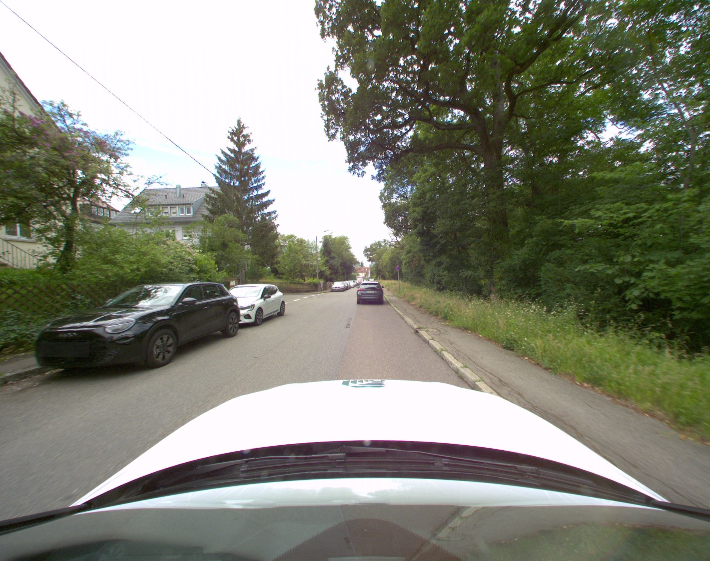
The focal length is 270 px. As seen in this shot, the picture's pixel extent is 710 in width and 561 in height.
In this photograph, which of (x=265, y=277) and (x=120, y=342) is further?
(x=265, y=277)

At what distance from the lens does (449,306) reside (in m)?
9.55

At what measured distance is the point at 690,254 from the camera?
562cm

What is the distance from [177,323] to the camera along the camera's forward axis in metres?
5.31

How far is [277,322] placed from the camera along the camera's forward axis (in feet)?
32.4

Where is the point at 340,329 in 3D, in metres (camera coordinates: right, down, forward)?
(-0.62, 1.56, 8.25)

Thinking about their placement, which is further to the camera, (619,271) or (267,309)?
(267,309)

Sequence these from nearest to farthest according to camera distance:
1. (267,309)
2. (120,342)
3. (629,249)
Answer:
1. (120,342)
2. (629,249)
3. (267,309)

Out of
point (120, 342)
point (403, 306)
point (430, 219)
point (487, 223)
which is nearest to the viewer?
point (120, 342)

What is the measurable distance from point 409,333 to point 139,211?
9769 millimetres

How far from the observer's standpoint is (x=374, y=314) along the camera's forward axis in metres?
11.7

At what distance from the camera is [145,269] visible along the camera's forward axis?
933 cm

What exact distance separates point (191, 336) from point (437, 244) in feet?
55.5

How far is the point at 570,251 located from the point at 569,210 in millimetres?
1660

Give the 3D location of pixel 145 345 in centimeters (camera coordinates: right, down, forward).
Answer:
(-368, 113, 456)

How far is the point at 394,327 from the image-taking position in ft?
28.4

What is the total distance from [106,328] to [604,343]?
28.0ft

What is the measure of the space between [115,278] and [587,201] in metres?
15.0

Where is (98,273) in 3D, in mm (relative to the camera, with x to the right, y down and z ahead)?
(-8019, -161, 8146)

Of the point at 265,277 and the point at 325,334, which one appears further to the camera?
the point at 265,277

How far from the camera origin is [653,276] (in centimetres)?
548

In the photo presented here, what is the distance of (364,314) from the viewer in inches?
471

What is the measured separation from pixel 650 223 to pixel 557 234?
13.1 feet
